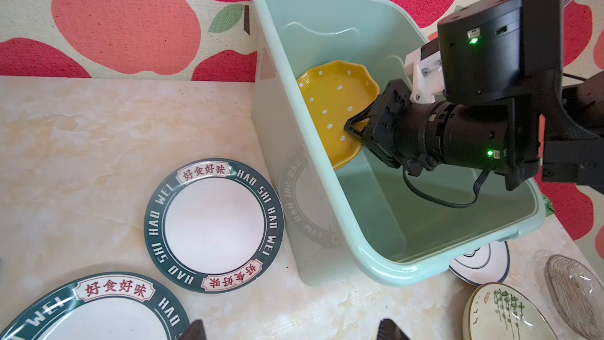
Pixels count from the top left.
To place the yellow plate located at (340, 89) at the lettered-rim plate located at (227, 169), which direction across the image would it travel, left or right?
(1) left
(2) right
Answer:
1
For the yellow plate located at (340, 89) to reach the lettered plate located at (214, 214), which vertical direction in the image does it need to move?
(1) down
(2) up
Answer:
1
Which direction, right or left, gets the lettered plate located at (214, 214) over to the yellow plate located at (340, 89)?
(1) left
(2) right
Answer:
2
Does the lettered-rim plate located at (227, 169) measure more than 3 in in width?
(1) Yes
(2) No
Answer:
1
